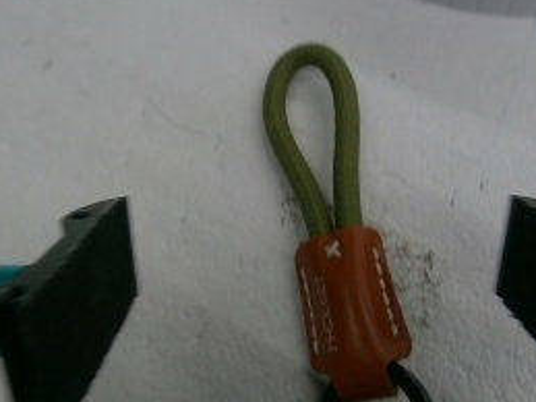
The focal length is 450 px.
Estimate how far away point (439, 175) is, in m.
0.13
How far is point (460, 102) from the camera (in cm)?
14.3
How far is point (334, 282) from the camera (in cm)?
11.0
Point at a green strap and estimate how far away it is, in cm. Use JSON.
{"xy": [315, 54], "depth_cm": 14.6}
